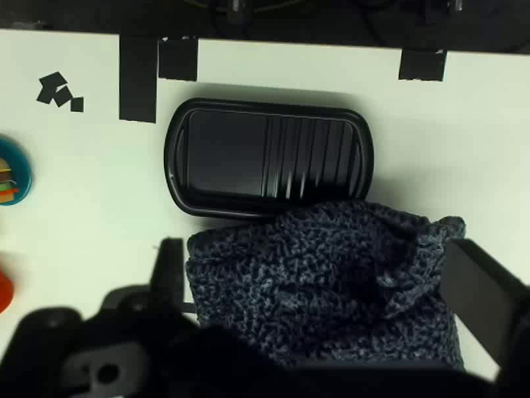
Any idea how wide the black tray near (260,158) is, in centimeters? 14.4
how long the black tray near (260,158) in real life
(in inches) 10.3
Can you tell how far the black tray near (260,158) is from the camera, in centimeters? 62.0
